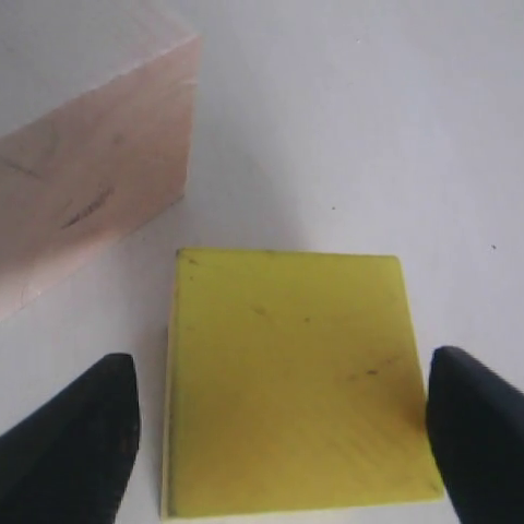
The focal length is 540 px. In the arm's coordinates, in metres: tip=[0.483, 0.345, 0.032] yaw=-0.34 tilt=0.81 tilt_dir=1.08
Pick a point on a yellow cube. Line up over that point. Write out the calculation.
Yellow cube: pixel (296, 388)
Spot straight below the gripper: (283, 392)
Error right in the image ≈ 0.002 m
Error up in the image ≈ 0.001 m
Image right, in the arm's axes = (cos(yaw), sin(yaw)) = (cos(-0.34), sin(-0.34)) = (0.943, -0.333)
Image up, in the arm's axes = (-sin(yaw), cos(yaw)) = (0.333, 0.943)
Move = error right × image right + error up × image up = 0.002 × (0.943, -0.333) + 0.001 × (0.333, 0.943) = (0.002, 0.000) m
Target = tip + move = (0.483, 0.345) + (0.002, 0.000) = (0.485, 0.345) m
Distance to move = √(0.002² + 0.000²) = 0.002 m
Already lined up (within 0.02 m)? 0.002 < 0.02, so yes
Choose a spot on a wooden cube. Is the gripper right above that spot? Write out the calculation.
Wooden cube: pixel (71, 164)
Spot straight below the gripper: (283, 392)
Error right in the image ≈ -0.055 m
Error up in the image ≈ 0.057 m
Image right, in the arm's axes = (cos(yaw), sin(yaw)) = (cos(-0.34), sin(-0.34)) = (0.943, -0.333)
Image up, in the arm's axes = (-sin(yaw), cos(yaw)) = (0.333, 0.943)
Move = error right × image right + error up × image up = -0.055 × (0.943, -0.333) + 0.057 × (0.333, 0.943) = (-0.033, 0.072) m
Target = tip + move = (0.483, 0.345) + (-0.033, 0.072) = (0.450, 0.417) m
Distance to move = √((-0.033)² + 0.072²) = 0.079 m
Lined up (within 0.02 m)? 0.079 ≥ 0.02, so no
